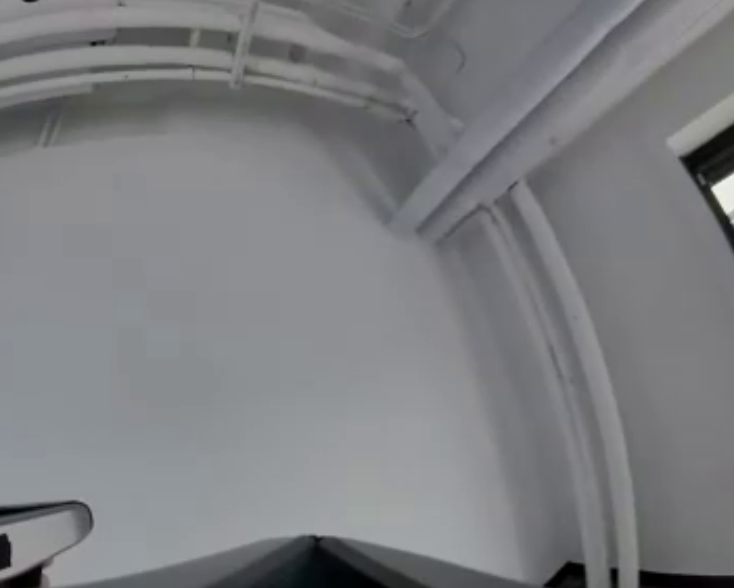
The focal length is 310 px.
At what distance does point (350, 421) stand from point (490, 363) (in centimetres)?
83.1

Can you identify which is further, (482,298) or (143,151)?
(482,298)

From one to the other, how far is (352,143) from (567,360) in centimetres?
156.5

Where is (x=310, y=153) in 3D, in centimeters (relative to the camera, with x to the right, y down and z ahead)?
(-27.1, -72.7, 162.0)

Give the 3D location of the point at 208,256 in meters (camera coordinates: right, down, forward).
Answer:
(-0.559, -0.156, 1.068)

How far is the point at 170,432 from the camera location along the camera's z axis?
72.7 cm

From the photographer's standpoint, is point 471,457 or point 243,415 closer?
point 243,415

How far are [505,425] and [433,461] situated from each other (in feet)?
1.583

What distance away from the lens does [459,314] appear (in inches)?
60.68

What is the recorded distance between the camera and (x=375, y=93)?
158.2 centimetres

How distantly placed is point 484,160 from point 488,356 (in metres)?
0.875

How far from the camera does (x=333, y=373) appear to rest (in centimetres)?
107.0

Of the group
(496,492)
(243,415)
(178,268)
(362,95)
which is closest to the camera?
(243,415)

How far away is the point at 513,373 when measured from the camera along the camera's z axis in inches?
57.98

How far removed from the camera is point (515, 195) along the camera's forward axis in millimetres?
1357

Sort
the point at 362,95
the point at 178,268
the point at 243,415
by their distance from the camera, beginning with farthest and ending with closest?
the point at 362,95, the point at 178,268, the point at 243,415

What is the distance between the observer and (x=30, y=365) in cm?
61.2

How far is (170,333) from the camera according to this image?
0.871m

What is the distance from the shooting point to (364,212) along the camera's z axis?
61.87 inches

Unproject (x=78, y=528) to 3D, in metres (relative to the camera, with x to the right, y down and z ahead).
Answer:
(-0.186, 0.139, 0.113)

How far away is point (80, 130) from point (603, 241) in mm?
2238

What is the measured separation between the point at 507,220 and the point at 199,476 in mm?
1552

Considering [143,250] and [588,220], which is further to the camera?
[588,220]
